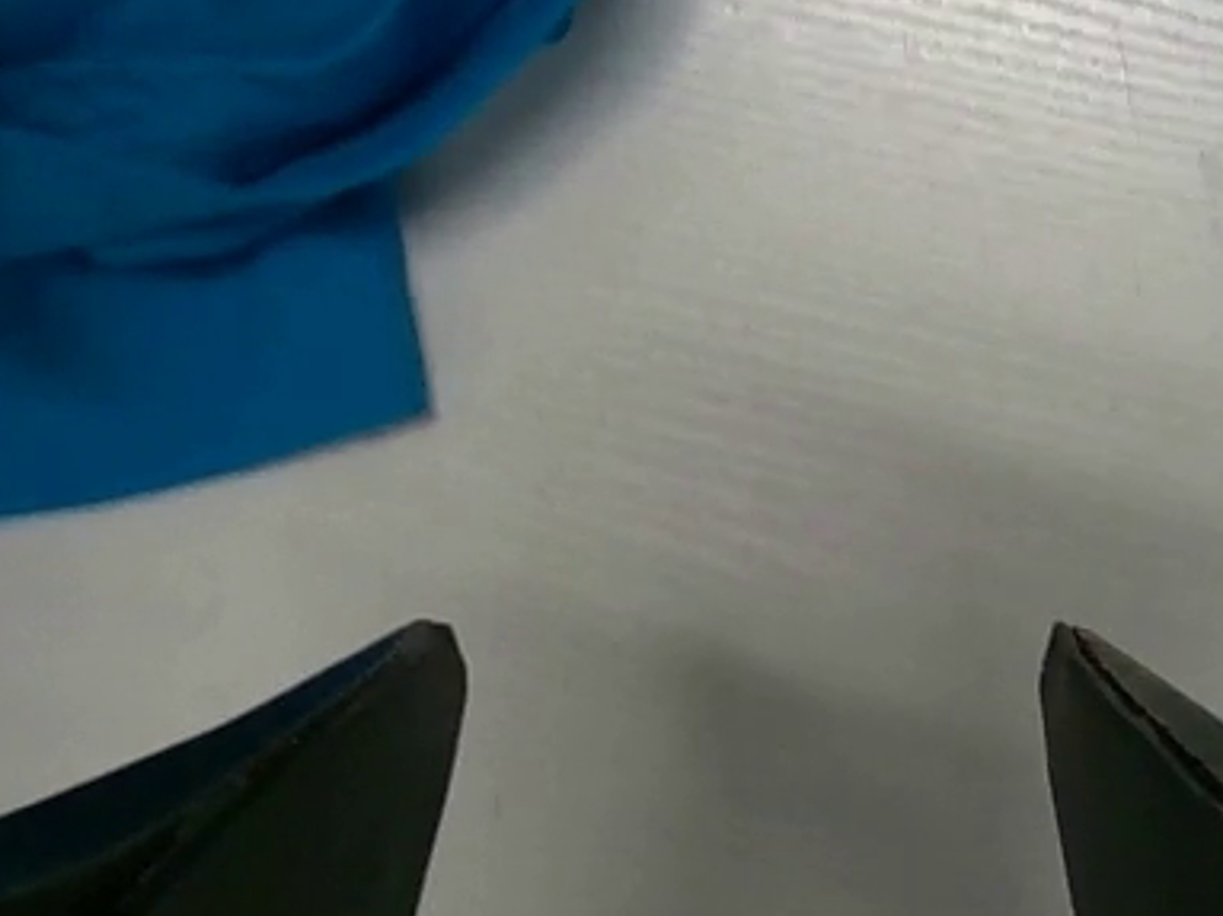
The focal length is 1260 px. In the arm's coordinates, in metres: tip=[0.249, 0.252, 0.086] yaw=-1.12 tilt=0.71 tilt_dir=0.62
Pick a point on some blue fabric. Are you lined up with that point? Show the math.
Blue fabric: at (132, 30)
Going straight down, the gripper lands at: (825, 541)
Gap right in the picture ≈ -0.115 m
Gap up in the picture ≈ 0.084 m
Picture right, in the arm's axes = (cos(yaw), sin(yaw)) = (cos(-1.12), sin(-1.12)) = (0.436, -0.900)
Picture up, in the arm's axes = (-sin(yaw), cos(yaw)) = (0.900, 0.436)
Move = gap right · picture right + gap up · picture up = -0.115 · (0.436, -0.900) + 0.084 · (0.900, 0.436) = (0.025, 0.140) m
Target = tip + move = (0.249, 0.252) + (0.025, 0.140) = (0.274, 0.392) m
Length of the move = √(0.025² + 0.140²) = 0.142 m
Lined up (within 0.02 m)? 0.142 ≥ 0.02, so no
